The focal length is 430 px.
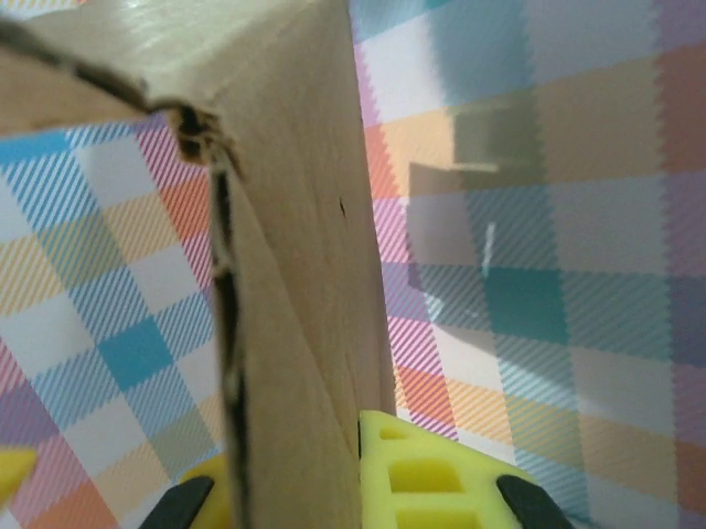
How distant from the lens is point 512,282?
465 millimetres

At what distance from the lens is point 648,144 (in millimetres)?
330

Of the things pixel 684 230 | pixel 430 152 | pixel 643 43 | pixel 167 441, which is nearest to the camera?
pixel 643 43

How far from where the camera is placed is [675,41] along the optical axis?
295 millimetres

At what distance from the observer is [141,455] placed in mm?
671

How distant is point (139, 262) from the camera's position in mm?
659

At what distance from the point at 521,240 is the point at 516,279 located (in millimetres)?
46

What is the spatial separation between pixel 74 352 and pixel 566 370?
0.64 metres

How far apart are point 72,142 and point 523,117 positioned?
0.58m

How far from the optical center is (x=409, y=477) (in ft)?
0.24

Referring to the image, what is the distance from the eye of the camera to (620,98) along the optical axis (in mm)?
329

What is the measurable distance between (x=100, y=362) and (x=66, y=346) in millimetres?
52

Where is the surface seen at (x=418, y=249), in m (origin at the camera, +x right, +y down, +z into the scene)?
(0.087, -0.020, 0.537)

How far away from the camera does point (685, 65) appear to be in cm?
29.6

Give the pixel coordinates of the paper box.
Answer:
(298, 276)

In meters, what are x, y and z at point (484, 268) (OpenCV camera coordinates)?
(0.152, 0.003, 0.481)

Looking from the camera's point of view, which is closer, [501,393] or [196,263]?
[501,393]

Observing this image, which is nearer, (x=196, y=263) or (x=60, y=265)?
(x=60, y=265)
